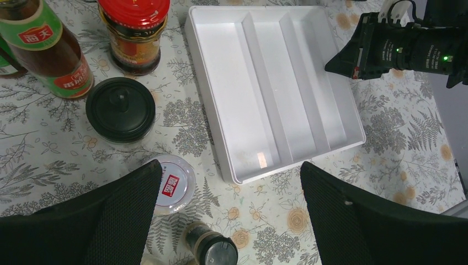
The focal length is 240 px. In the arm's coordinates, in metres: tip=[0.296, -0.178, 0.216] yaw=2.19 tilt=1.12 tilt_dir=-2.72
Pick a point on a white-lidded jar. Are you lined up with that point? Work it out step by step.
White-lidded jar: at (177, 182)
Going straight down, the gripper lands at: (193, 172)
Error right in the picture ≈ -0.016 m
Error up in the picture ≈ -0.010 m
Picture right, in the arm's axes = (cos(yaw), sin(yaw)) = (cos(2.19), sin(2.19)) = (-0.580, 0.814)
Picture up, in the arm's axes = (-sin(yaw), cos(yaw)) = (-0.814, -0.580)
Move = error right × picture right + error up × picture up = -0.016 × (-0.580, 0.814) + (-0.010) × (-0.814, -0.580) = (0.017, -0.007) m
Goal = tip + move = (0.296, -0.178) + (0.017, -0.007) = (0.313, -0.185) m
Length of the move = √(0.017² + (-0.007)²) = 0.018 m
Lined up (within 0.02 m)? 0.018 < 0.02, so yes
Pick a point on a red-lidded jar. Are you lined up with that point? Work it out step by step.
Red-lidded jar: at (133, 17)
Going straight down, the gripper lands at: (193, 172)
Error right in the picture ≈ -0.070 m
Error up in the picture ≈ 0.137 m
Picture right, in the arm's axes = (cos(yaw), sin(yaw)) = (cos(2.19), sin(2.19)) = (-0.580, 0.814)
Picture up, in the arm's axes = (-sin(yaw), cos(yaw)) = (-0.814, -0.580)
Move = error right × picture right + error up × picture up = -0.070 × (-0.580, 0.814) + 0.137 × (-0.814, -0.580) = (-0.071, -0.136) m
Goal = tip + move = (0.296, -0.178) + (-0.071, -0.136) = (0.225, -0.314) m
Length of the move = √((-0.071)² + (-0.136)²) = 0.153 m
Lined up (within 0.02 m)? 0.153 ≥ 0.02, so no
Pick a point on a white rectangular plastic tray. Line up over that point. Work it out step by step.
White rectangular plastic tray: at (281, 110)
Going straight down, the gripper lands at: (193, 172)
Error right in the picture ≈ 0.172 m
Error up in the picture ≈ 0.118 m
Picture right, in the arm's axes = (cos(yaw), sin(yaw)) = (cos(2.19), sin(2.19)) = (-0.580, 0.814)
Picture up, in the arm's axes = (-sin(yaw), cos(yaw)) = (-0.814, -0.580)
Move = error right × picture right + error up × picture up = 0.172 × (-0.580, 0.814) + 0.118 × (-0.814, -0.580) = (-0.196, 0.072) m
Goal = tip + move = (0.296, -0.178) + (-0.196, 0.072) = (0.100, -0.106) m
Length of the move = √((-0.196)² + 0.072²) = 0.209 m
Already lined up (within 0.02 m)? 0.209 ≥ 0.02, so no
